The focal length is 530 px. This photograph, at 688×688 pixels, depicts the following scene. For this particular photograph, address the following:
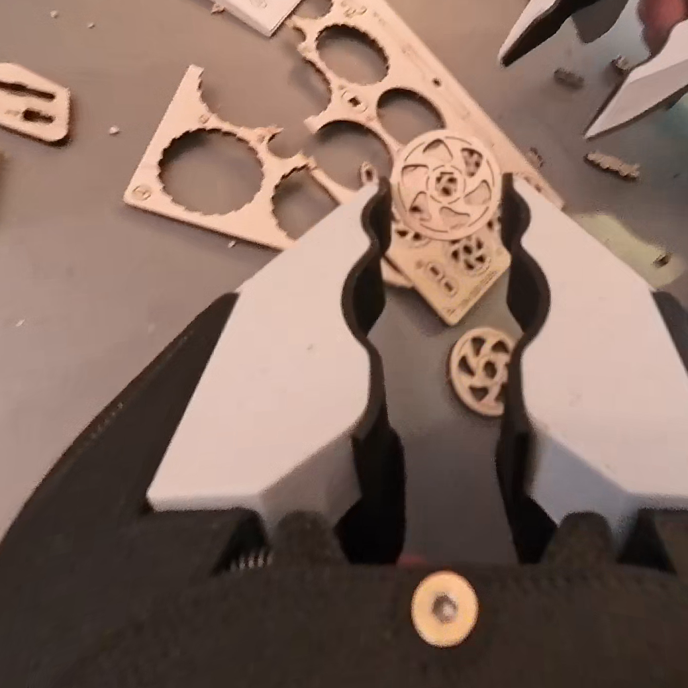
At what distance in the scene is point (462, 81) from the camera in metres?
0.231

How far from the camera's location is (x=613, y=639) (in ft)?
0.162

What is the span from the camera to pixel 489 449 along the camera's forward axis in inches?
7.48

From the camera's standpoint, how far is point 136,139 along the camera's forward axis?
0.184 metres

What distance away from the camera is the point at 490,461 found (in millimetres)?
189

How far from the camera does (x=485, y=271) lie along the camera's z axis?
20.2 cm

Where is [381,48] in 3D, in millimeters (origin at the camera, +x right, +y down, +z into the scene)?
(17, -130, 215)

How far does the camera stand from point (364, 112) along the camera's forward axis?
202 millimetres

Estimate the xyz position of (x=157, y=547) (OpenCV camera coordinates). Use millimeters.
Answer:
(-18, 20, 68)

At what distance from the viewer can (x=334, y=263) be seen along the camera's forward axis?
102 millimetres

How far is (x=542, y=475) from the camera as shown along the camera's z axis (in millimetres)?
71
